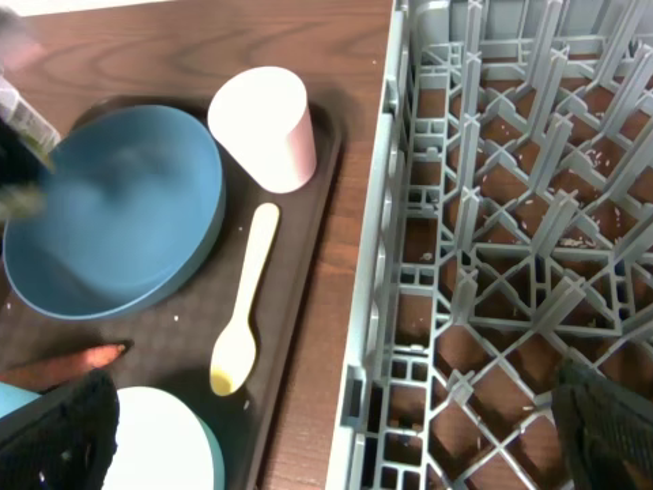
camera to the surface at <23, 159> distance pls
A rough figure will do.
0.31 m

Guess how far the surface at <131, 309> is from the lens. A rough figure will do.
0.33 m

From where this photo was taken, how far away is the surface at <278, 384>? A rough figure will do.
0.32 m

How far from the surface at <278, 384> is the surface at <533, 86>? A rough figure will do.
0.32 m

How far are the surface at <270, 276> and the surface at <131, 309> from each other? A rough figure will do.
0.11 m

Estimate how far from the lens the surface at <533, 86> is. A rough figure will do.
0.37 m

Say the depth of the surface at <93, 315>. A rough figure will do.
0.35 m

